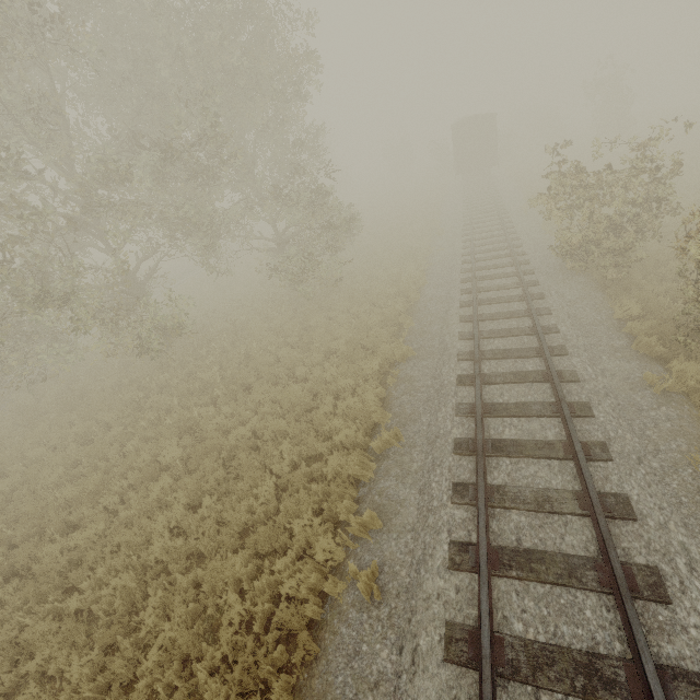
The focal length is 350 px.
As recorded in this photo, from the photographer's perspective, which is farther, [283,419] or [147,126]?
[147,126]

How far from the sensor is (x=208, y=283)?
24547mm

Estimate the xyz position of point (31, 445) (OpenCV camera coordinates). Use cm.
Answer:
(-1048, 315, 1151)

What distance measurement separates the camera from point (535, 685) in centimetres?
373

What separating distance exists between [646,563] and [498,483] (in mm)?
1975

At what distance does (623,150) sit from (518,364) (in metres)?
30.4

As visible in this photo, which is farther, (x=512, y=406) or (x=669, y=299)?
(x=669, y=299)

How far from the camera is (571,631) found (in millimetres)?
4059

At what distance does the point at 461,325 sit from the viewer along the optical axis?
10.6m

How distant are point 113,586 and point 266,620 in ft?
11.4

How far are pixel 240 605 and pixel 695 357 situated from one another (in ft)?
34.0

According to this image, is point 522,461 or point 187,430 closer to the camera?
point 522,461

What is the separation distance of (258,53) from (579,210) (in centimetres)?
1245

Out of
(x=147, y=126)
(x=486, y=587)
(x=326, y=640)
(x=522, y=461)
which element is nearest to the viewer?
(x=486, y=587)

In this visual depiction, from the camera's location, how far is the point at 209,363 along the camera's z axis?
13.2 meters

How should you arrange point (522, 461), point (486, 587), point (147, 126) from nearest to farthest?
point (486, 587), point (522, 461), point (147, 126)

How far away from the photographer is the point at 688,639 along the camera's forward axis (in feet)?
12.4

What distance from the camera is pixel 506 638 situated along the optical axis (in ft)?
13.5

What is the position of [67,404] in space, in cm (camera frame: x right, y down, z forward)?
(-1068, 205, 1323)

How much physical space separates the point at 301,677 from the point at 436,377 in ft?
20.6

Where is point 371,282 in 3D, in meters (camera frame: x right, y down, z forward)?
(1.04, -3.29, 17.09)

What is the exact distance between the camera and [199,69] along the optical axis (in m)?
12.5

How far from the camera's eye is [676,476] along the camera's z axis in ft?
17.7
